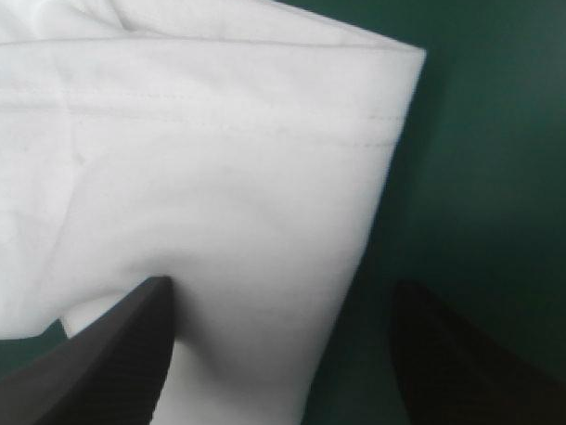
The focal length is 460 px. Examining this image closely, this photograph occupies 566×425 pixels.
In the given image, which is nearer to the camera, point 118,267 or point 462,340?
point 462,340

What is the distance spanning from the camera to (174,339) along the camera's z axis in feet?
0.428

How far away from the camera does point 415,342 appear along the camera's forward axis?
105 millimetres

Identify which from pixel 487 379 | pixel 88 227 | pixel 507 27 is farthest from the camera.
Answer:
pixel 88 227

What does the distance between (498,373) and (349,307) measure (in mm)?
55

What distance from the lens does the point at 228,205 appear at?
118 millimetres

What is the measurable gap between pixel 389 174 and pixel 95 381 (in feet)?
0.270

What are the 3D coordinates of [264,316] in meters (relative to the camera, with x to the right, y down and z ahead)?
(-0.005, 0.028, 0.123)

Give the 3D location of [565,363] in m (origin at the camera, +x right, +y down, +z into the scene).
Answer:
(0.063, 0.033, 0.105)

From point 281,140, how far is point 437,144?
0.038m

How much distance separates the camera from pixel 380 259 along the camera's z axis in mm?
125

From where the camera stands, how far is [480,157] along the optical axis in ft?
0.354

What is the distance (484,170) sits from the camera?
10.8 centimetres

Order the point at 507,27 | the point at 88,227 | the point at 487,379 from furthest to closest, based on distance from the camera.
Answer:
the point at 88,227 → the point at 507,27 → the point at 487,379

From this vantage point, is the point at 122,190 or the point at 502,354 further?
the point at 122,190

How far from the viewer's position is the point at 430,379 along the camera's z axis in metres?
0.098

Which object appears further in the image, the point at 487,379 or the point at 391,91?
the point at 391,91

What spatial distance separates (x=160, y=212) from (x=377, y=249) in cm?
5.9

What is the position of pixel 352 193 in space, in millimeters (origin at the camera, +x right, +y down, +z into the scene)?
(17, -5, 112)

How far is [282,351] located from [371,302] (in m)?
0.028

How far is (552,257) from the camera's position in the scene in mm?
103

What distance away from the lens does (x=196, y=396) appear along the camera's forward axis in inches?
5.45

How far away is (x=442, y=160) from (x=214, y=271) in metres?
0.065
